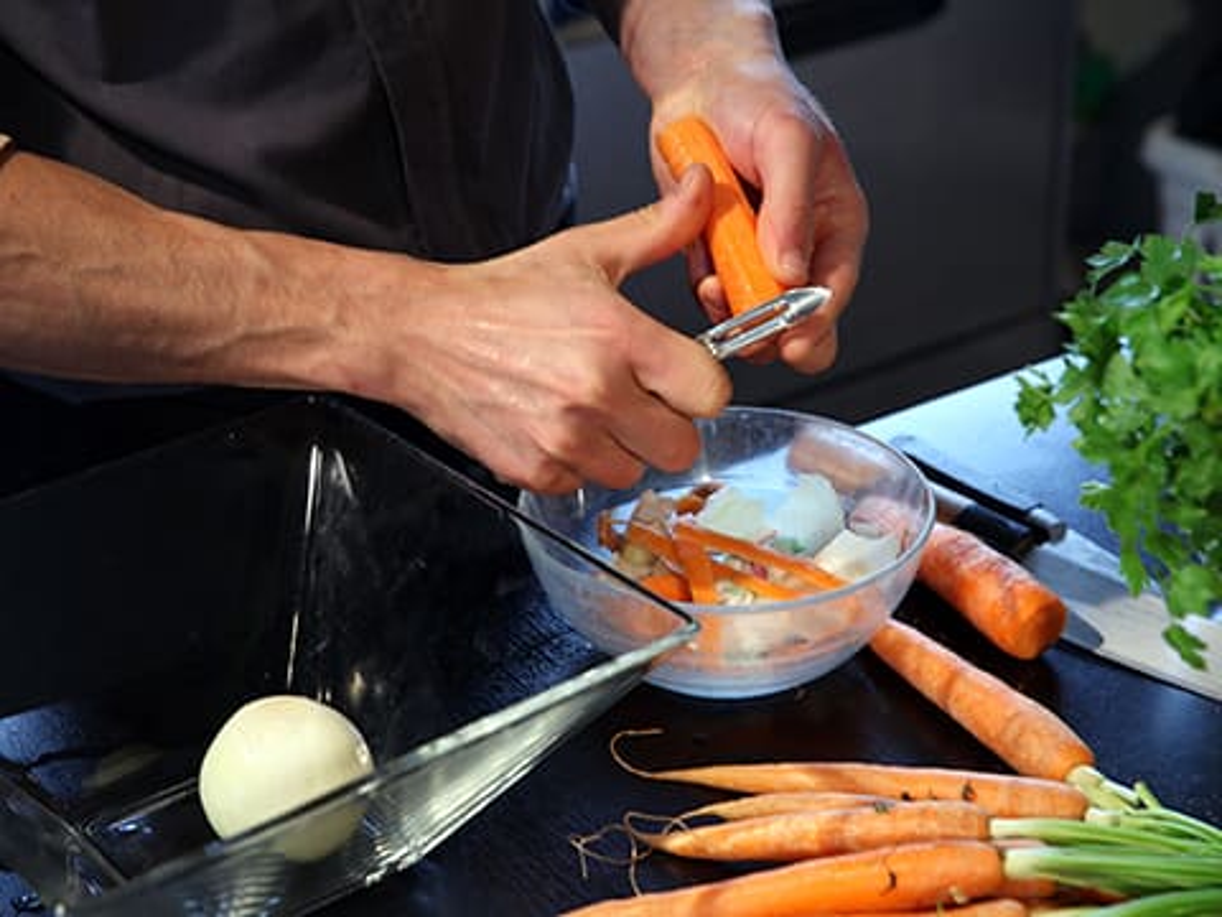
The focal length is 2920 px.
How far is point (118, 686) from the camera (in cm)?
133.0
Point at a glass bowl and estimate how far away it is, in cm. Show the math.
Pixel: (749, 627)
Edge pixels: (551, 597), (933, 510)
Span in pixels = sqrt((933 - 551)**2 + (597 - 510)**2) = 392 px
True span ~ 18.1 cm
Distance = focal length * true span / span in pixels = 2920 * 18.1 / 392 = 134.8 cm
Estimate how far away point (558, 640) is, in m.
1.347
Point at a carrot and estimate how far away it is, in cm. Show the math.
Pixel: (882, 783)
Edge pixels: (612, 752), (1085, 798)
Span in pixels = sqrt((1085 - 612)**2 + (798 - 752)**2) = 475 px
True span ~ 21.1 cm
Distance = focal length * true span / span in pixels = 2920 * 21.1 / 475 = 129.7 cm
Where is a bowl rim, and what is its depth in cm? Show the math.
Pixel: (818, 594)
Edge pixels: (523, 513), (935, 508)
Span in pixels = sqrt((935 - 523)**2 + (513 - 508)**2) = 412 px
True span ~ 19.1 cm
Distance = focal length * true span / span in pixels = 2920 * 19.1 / 412 = 135.4 cm
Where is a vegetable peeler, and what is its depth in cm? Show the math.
Pixel: (762, 322)
Edge pixels: (709, 347), (831, 291)
Span in pixels = sqrt((831 - 709)**2 + (347 - 291)**2) = 134 px
True span ~ 6.1 cm
Distance = focal length * true span / span in pixels = 2920 * 6.1 / 134 = 132.9 cm
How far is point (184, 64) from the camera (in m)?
1.439
